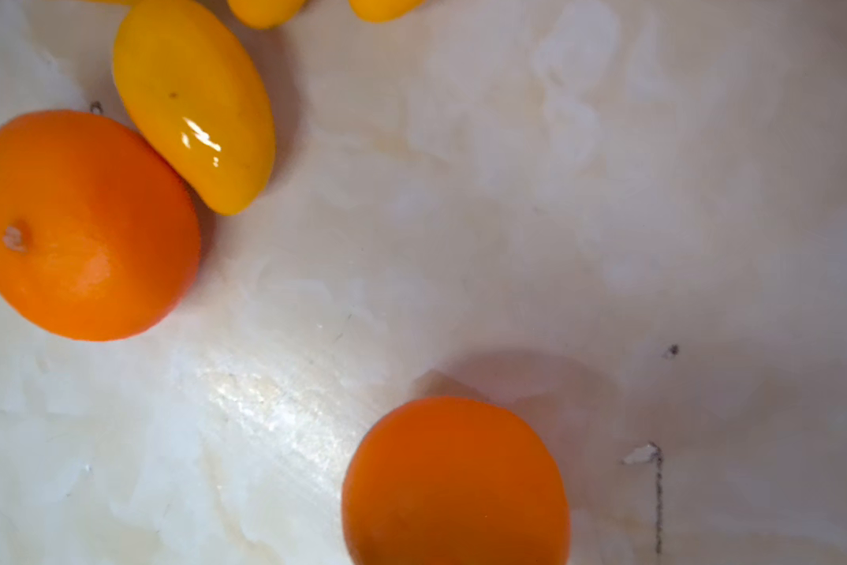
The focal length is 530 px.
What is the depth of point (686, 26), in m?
0.10
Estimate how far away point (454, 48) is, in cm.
11.0
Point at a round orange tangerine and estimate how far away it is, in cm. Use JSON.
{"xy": [457, 511], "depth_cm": 9.1}
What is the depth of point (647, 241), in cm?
10.7
